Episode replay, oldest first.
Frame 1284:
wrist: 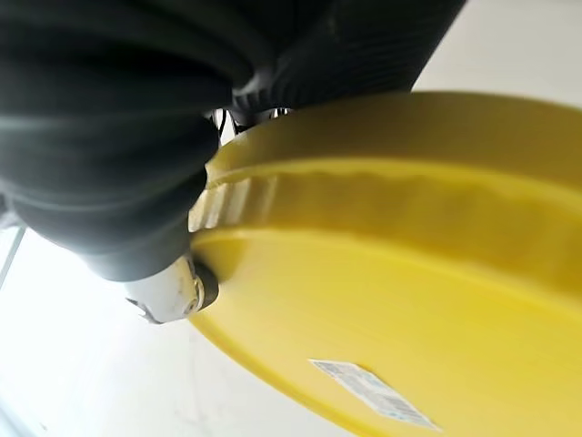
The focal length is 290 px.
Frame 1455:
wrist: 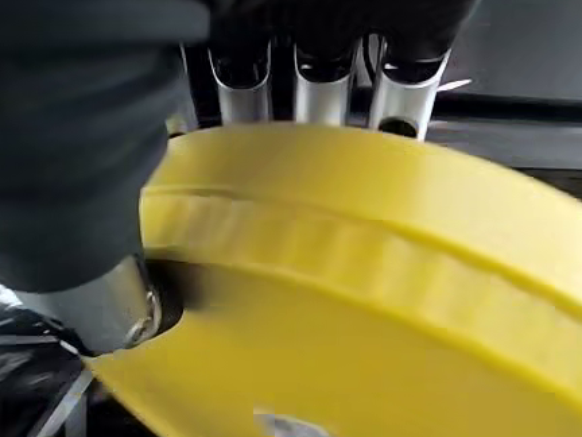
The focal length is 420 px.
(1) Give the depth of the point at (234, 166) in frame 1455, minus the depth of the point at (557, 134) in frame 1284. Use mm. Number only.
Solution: 43
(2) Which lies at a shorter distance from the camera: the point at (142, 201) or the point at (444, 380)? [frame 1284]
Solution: point at (142, 201)
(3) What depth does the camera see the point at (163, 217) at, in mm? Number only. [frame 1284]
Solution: 66
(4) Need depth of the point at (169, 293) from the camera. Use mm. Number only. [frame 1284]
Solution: 90
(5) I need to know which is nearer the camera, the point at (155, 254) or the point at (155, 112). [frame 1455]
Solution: point at (155, 112)
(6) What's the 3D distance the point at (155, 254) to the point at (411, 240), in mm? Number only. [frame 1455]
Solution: 54
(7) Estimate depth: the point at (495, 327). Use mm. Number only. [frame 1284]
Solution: 76
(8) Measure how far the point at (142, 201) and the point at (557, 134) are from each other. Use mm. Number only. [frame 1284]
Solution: 78
